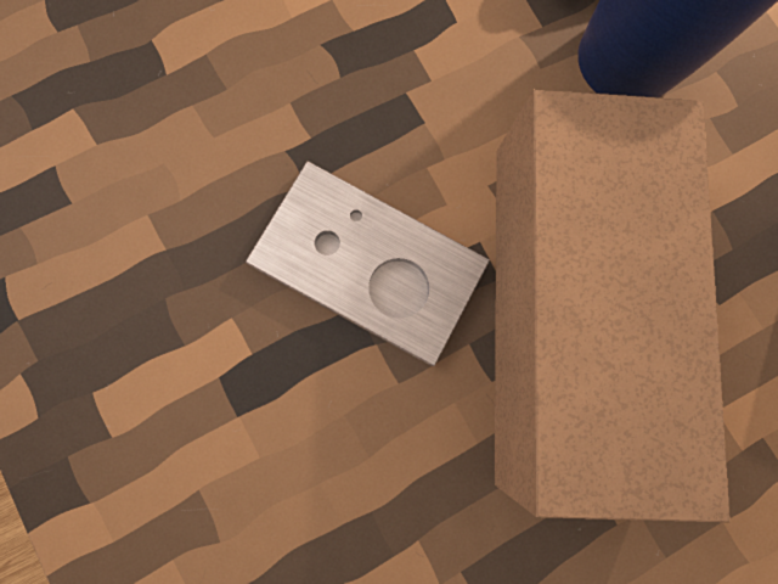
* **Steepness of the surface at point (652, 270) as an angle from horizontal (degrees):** 0°
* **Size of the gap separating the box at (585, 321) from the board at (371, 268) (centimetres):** 0.7cm
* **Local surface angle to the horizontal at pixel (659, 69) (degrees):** 87°
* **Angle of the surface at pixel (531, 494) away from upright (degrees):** 2°
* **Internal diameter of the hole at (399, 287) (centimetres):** 3.8cm
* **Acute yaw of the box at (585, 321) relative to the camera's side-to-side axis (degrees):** 88°
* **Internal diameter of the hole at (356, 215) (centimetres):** 0.8cm
